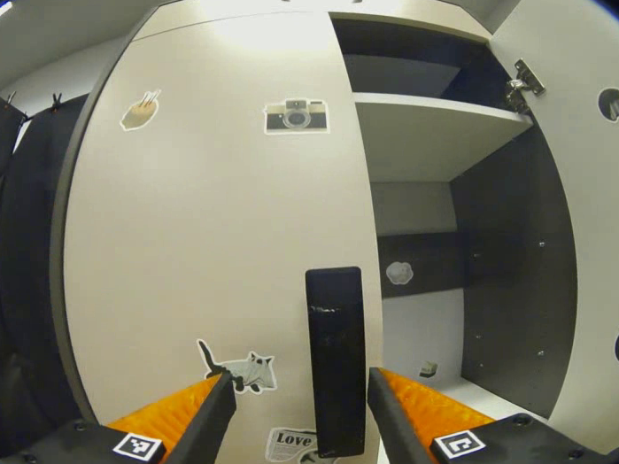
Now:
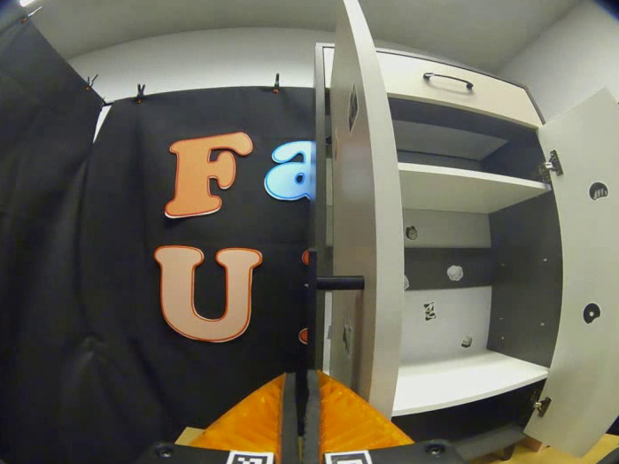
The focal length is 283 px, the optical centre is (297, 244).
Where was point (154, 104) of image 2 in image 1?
[66, 111]
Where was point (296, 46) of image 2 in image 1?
hidden
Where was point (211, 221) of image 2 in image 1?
hidden
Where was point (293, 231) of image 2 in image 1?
hidden
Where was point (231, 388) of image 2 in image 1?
hidden
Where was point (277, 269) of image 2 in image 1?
hidden
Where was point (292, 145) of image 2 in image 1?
hidden
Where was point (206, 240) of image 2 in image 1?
hidden
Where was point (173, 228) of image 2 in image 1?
hidden
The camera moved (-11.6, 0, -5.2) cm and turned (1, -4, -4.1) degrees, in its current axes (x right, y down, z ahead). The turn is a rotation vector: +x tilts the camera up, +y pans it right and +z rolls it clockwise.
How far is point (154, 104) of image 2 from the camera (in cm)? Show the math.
In image 1: (66, 111)
Lens distortion: too large to triangulate
Estimated depth: about 41.6 cm
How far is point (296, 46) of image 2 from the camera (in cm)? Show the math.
In image 1: hidden, so can't triangulate
Estimated depth: about 76.0 cm
